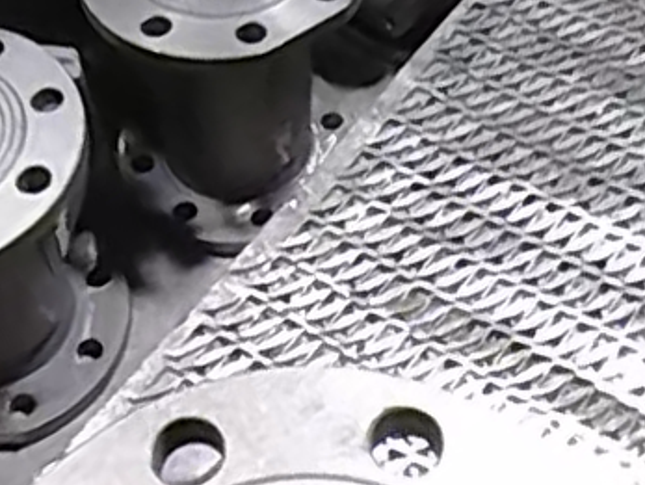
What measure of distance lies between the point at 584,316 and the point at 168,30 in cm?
30.4

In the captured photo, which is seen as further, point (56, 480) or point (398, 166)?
point (398, 166)

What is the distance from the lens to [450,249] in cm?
61.8

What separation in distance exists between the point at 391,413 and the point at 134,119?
63.1cm

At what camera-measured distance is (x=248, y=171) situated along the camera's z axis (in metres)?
0.846

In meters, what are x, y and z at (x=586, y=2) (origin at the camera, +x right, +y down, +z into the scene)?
(0.172, -0.157, 0.713)

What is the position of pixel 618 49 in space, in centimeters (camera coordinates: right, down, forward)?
(18.6, -12.2, 69.1)

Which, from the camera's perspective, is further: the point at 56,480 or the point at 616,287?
the point at 616,287

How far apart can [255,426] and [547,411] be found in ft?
0.921

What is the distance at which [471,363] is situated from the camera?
577mm

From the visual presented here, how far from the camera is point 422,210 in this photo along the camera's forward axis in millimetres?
633

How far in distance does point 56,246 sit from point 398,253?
238 mm

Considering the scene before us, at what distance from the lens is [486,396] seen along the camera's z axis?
0.563 metres

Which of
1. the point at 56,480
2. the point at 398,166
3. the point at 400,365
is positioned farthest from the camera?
the point at 398,166

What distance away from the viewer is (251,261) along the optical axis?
613 millimetres

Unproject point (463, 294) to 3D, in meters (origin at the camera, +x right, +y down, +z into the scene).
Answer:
(0.077, 0.028, 0.602)

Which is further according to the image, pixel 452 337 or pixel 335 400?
pixel 452 337

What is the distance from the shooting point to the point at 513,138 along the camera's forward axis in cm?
65.7

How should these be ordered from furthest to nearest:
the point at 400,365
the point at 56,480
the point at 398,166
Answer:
the point at 398,166
the point at 400,365
the point at 56,480

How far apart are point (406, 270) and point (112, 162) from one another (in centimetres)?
38.3

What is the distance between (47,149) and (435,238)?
23.1cm

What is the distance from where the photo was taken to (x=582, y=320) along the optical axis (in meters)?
0.593

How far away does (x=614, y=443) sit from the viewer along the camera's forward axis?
1.817 ft
